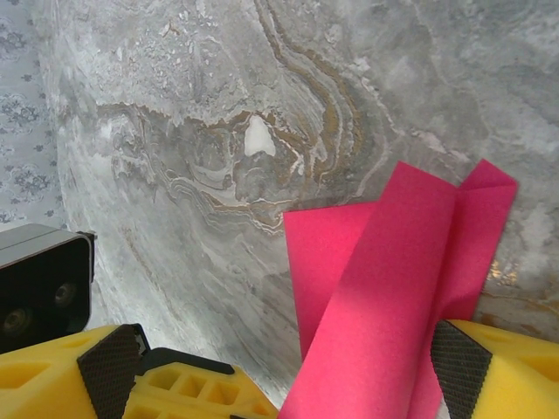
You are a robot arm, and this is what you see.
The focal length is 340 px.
**Question:** Relative to the hand, does the paper seen at (393, 265) fall on the left or right?
**Answer:** Right

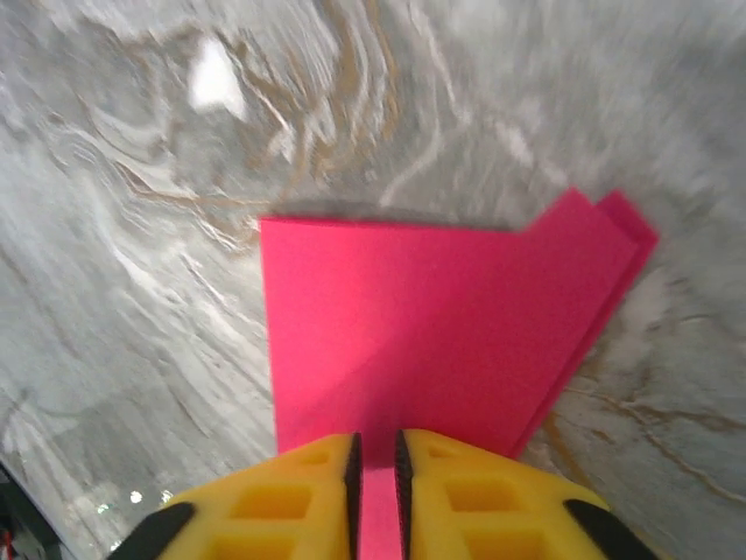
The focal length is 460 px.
**Question:** Relative to the hand, does the paper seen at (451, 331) fall on the left or right?
**Answer:** Right

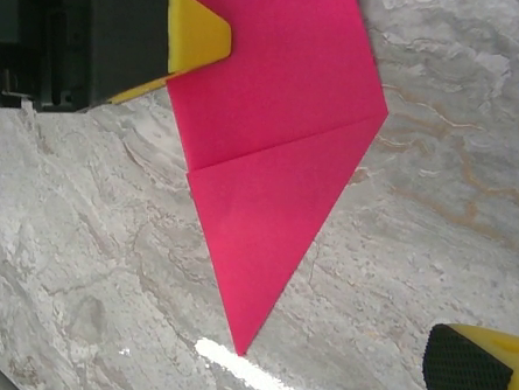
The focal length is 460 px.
**Question:** Relative to the hand, does the paper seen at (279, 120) fall on the left or right?
**Answer:** Right

